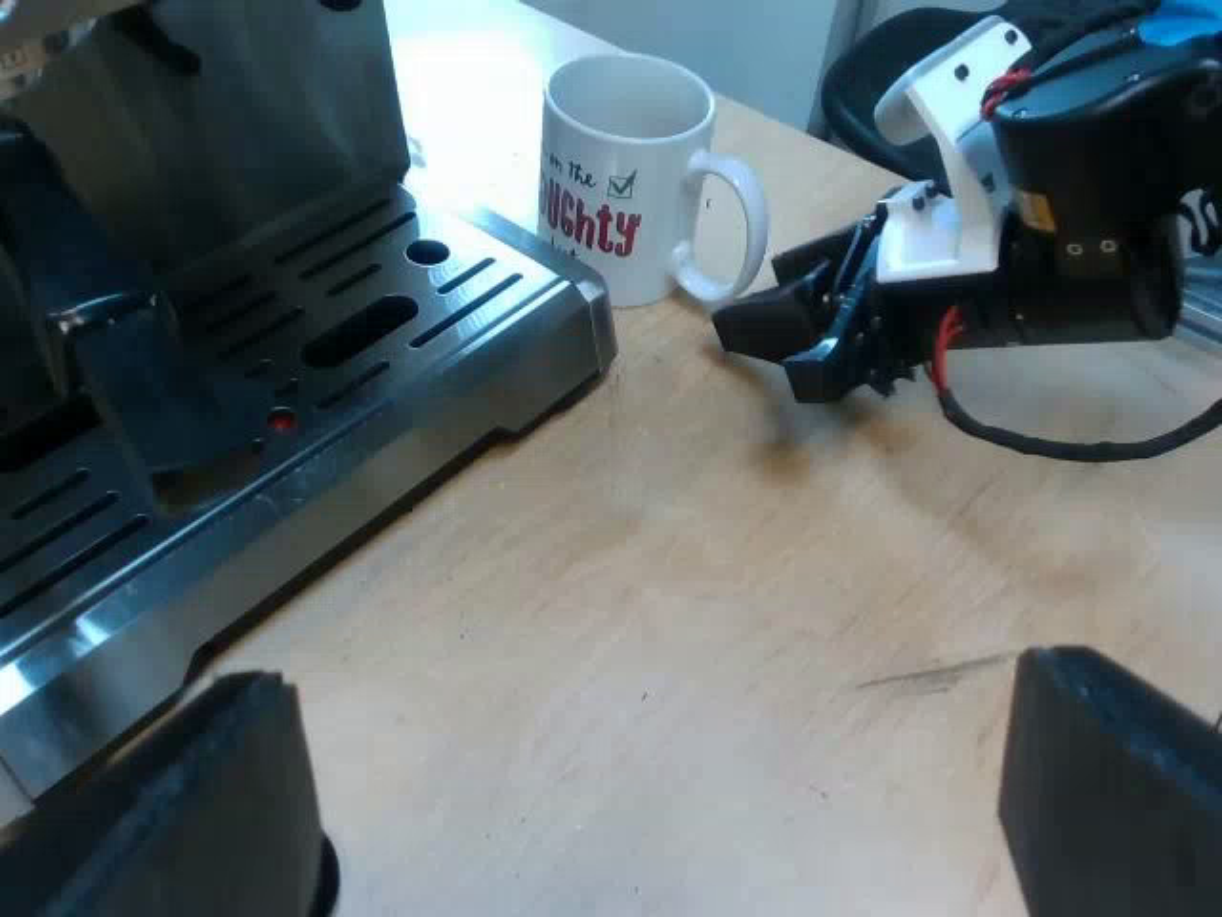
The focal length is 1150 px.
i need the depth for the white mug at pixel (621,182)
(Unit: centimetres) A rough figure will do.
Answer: 52 cm.
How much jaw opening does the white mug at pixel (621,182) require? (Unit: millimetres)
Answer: 102 mm.
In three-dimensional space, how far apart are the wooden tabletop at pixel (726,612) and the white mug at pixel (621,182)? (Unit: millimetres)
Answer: 202 mm.
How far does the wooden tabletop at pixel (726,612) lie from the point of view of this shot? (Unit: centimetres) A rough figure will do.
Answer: 45 cm.
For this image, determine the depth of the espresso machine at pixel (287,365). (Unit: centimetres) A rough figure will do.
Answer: 44 cm.
